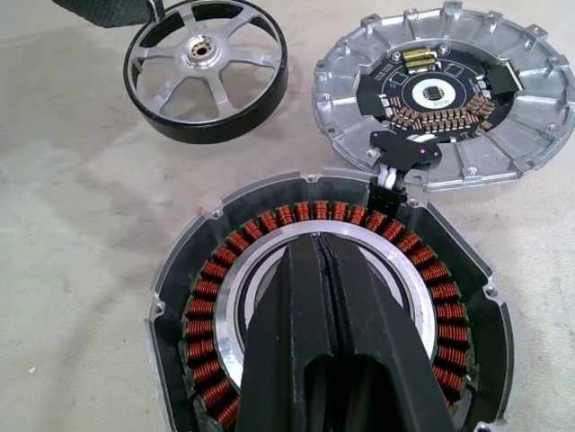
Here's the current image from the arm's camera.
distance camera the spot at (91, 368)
around 119 mm
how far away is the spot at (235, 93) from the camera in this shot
around 185 mm
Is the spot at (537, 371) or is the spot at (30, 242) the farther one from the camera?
the spot at (30, 242)
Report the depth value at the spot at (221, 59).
around 171 mm
